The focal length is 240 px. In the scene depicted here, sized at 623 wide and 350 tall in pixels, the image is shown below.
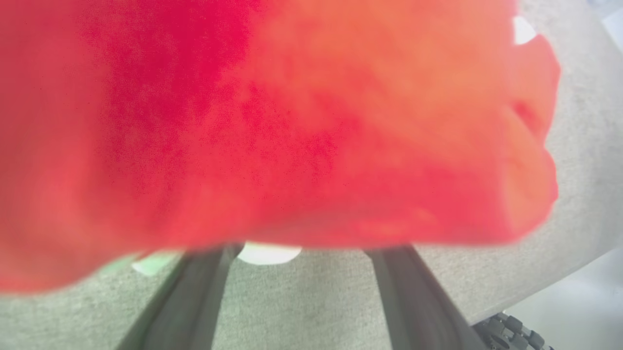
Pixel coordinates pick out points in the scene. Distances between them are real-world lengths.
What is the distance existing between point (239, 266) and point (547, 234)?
9.59 inches

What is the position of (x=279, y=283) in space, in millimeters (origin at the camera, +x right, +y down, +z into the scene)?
(-15, 59, 121)

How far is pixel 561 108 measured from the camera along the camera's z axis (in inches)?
8.38

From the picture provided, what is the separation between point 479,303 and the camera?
163 mm

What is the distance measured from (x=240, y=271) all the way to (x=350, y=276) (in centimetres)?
5.9

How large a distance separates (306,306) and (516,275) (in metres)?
0.171

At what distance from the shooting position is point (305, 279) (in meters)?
0.125

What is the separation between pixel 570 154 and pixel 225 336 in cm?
31.5

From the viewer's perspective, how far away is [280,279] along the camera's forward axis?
121mm

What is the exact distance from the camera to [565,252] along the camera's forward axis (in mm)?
197

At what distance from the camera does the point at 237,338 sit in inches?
4.42

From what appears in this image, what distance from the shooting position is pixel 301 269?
0.125 m

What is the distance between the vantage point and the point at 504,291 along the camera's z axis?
0.567ft

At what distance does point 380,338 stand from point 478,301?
8.5cm

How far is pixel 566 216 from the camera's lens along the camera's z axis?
0.649ft

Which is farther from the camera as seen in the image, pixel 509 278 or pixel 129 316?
pixel 509 278

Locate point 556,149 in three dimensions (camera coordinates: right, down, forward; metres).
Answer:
(0.221, -0.016, 0.202)

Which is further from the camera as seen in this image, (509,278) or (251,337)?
(509,278)

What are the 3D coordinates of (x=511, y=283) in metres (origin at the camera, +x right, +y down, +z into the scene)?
(0.155, 0.089, 0.175)

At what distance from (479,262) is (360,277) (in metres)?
0.095
